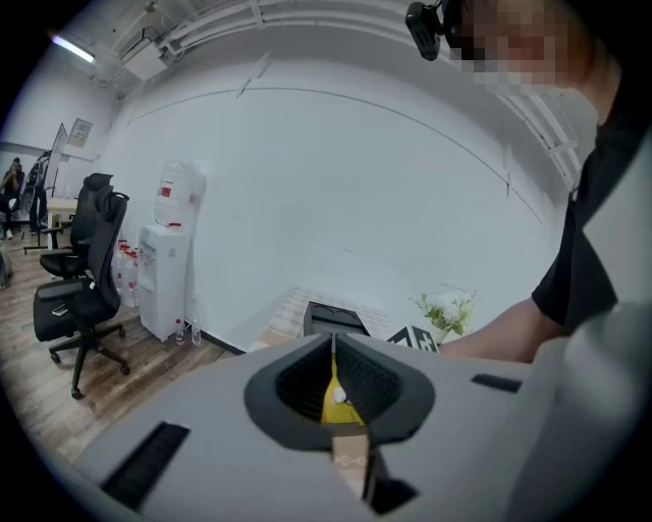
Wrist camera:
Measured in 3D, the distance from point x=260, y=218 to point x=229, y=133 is 30.4 in.
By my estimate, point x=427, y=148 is 33.1 in from the camera.
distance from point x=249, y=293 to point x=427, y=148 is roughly 63.6 in
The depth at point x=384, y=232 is 36.1 in.
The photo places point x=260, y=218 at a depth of 36.3 in.
